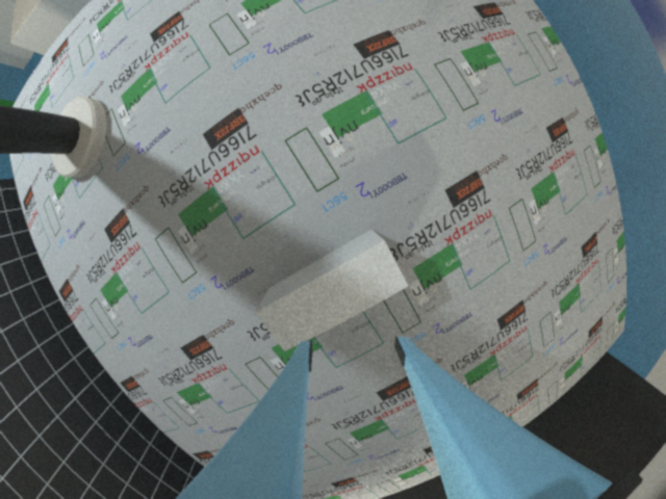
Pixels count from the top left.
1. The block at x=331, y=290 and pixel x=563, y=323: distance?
12.6 in
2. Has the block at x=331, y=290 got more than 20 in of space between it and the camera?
No
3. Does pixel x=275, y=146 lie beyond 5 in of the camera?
Yes
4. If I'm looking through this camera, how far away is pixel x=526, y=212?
8.7 in
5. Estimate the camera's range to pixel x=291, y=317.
7.1 in
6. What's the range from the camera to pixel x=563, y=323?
9.9 in
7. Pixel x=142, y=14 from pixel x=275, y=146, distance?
9.7 in
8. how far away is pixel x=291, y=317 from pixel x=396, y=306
4.0 in
